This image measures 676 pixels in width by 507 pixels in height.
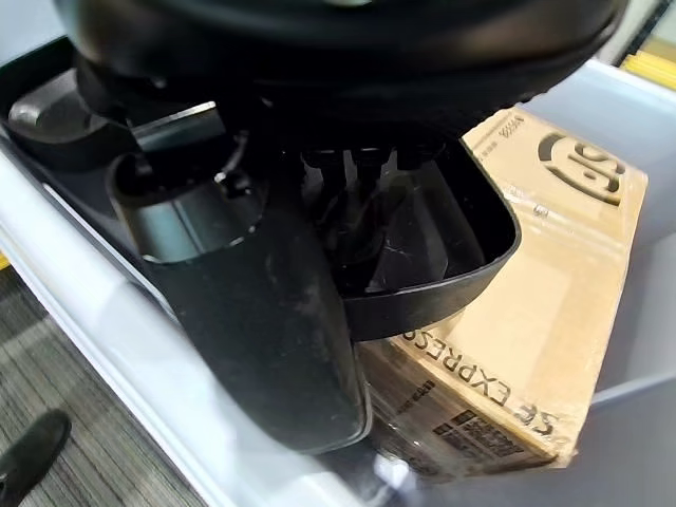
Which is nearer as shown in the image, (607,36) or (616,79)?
(607,36)

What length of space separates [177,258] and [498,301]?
0.153 meters

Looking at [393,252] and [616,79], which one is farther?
[616,79]

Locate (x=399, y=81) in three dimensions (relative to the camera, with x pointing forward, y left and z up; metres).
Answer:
(0.050, -0.010, 0.028)

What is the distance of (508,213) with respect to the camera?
0.133 metres

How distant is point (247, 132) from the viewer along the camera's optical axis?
2.09 inches

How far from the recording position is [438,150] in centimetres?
8.0

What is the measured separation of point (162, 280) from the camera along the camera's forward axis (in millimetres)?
59

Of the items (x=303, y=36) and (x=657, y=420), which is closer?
(x=303, y=36)

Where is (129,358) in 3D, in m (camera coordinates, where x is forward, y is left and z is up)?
(0.112, 0.073, -0.034)

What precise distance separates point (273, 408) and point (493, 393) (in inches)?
3.97

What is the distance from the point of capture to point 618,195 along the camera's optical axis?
0.228 m

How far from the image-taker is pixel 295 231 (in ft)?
0.205

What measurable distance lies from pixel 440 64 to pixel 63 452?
813 millimetres

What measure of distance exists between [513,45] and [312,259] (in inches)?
1.90

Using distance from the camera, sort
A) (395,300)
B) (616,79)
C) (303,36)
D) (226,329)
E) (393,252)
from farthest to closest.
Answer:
(616,79) > (393,252) > (395,300) > (226,329) > (303,36)

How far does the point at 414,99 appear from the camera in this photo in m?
0.054

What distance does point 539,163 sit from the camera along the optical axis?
0.802 feet

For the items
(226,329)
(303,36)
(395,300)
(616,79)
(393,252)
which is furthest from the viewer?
(616,79)

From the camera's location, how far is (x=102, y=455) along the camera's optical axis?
0.570 metres

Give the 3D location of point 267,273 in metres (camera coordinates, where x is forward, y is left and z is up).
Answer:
(0.059, 0.013, -0.002)

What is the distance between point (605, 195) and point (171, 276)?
28.3cm

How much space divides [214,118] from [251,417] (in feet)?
0.245
